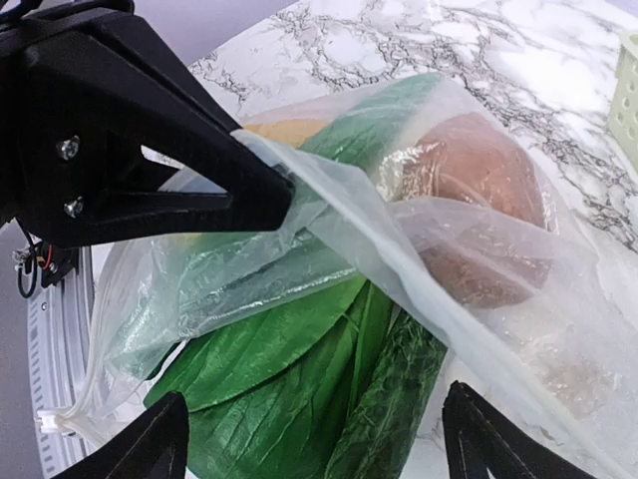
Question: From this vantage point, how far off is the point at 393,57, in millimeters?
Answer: 303 mm

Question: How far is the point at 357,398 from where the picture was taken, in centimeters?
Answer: 10.9 cm

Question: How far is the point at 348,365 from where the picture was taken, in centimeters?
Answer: 10.7 cm

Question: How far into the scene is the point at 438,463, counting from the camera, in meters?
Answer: 0.144 m

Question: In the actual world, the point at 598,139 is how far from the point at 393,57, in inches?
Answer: 8.1 in

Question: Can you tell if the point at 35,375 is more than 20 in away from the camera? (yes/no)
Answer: no

